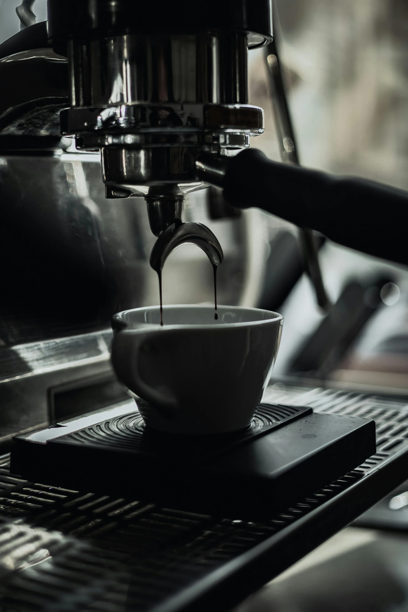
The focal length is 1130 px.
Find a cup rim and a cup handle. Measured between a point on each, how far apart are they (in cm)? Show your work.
Cup rim: pixel (125, 323), depth ≈ 54.3 cm
Cup handle: pixel (131, 371), depth ≈ 53.7 cm
Offset across the image ≈ 2.3 cm
Depth offset = 54.3 - 53.7 = 0.6 cm
Distance = sqrt(offset across the image^2 + depth offset^2) = sqrt(2.3^2 + 0.6^2) = 2.4 cm
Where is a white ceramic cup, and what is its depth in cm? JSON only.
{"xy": [196, 365], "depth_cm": 53.5}
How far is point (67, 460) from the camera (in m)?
0.54
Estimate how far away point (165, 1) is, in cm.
51.9
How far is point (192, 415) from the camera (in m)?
0.55
